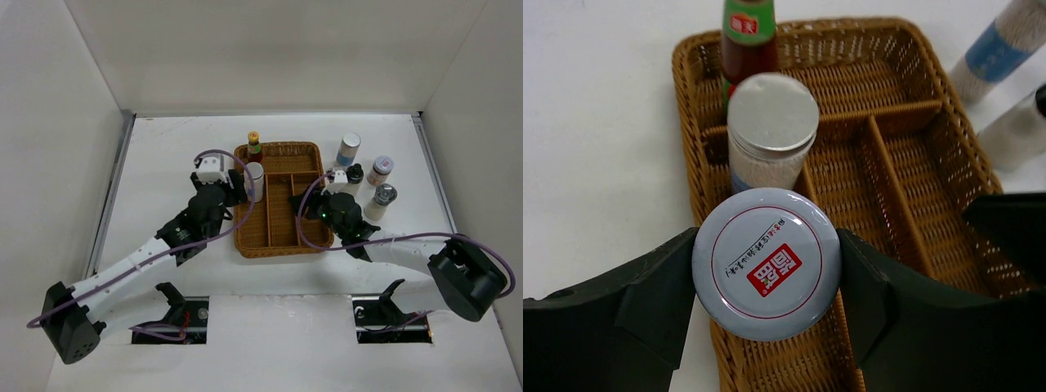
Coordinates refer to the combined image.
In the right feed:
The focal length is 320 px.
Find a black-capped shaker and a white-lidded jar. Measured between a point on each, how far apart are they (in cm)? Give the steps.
Black-capped shaker: pixel (1021, 135), depth: about 34.8 cm
White-lidded jar: pixel (767, 274), depth: about 12.1 cm
Difference across the image: about 29.0 cm
Depth difference = 34.8 - 12.1 = 22.7 cm
Straight-line distance = sqrt(difference across the image^2 + depth difference^2) = sqrt(29.0^2 + 22.7^2) = 36.8 cm
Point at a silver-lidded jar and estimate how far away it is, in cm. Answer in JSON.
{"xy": [773, 122], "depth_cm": 19.6}
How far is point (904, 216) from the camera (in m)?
0.301
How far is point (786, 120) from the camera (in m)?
0.198
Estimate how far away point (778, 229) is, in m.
0.124
